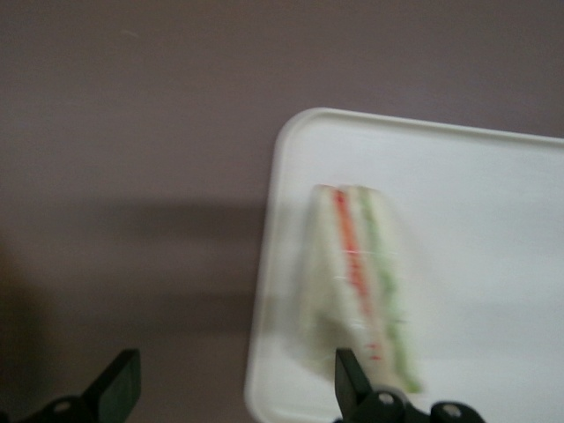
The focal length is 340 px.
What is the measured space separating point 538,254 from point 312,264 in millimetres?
179

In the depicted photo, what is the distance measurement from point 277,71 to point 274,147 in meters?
0.059

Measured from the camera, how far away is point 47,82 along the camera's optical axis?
0.279 meters

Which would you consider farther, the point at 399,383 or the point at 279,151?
the point at 279,151

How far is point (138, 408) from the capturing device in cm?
30.8

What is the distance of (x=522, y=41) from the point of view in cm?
25.3

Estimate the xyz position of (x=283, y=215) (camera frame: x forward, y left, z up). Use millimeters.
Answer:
(277, 1, 0)

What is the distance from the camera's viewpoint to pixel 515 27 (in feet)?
0.829

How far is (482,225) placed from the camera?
269 millimetres

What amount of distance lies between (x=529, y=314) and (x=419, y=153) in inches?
6.24

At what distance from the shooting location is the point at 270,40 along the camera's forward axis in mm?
264

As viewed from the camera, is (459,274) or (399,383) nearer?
(399,383)

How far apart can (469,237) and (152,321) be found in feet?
0.899

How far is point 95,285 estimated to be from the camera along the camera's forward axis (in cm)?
29.7

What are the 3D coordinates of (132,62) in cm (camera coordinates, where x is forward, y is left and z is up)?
(27.3, 12.2, 12.4)

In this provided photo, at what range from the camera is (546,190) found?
264 millimetres

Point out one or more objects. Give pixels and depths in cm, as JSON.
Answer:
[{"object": "sandwich", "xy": [358, 281], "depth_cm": 21.9}]

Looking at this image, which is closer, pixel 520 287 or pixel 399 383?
pixel 399 383
